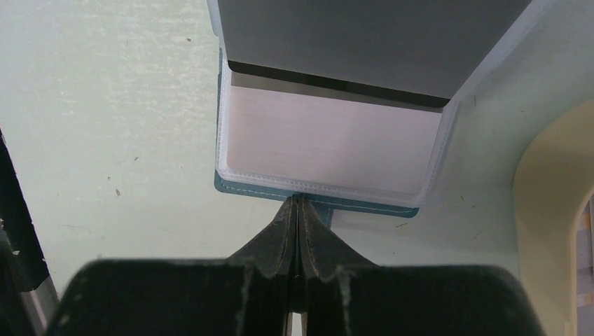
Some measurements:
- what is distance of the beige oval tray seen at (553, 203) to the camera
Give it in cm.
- 11.4 cm
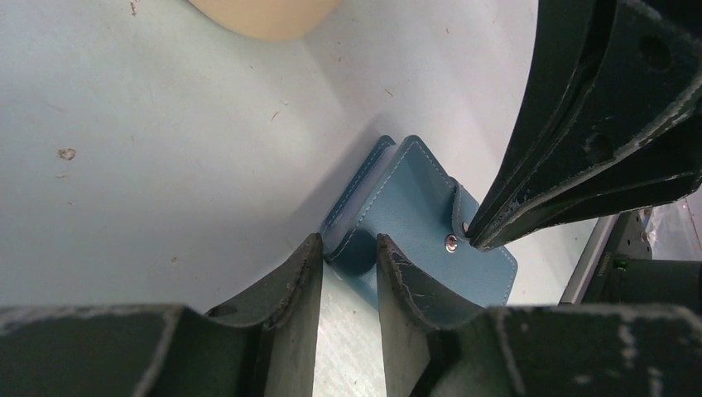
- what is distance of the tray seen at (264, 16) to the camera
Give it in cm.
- 12.6 cm
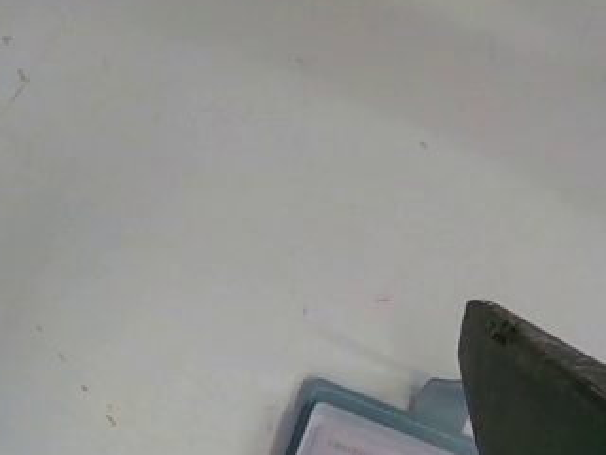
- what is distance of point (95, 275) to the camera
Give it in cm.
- 32.6 cm
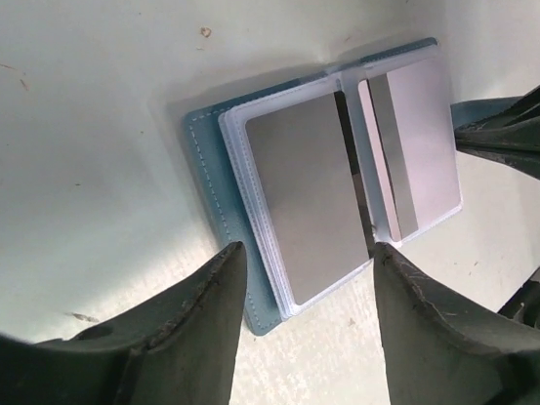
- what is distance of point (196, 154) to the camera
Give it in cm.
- 17.2 cm
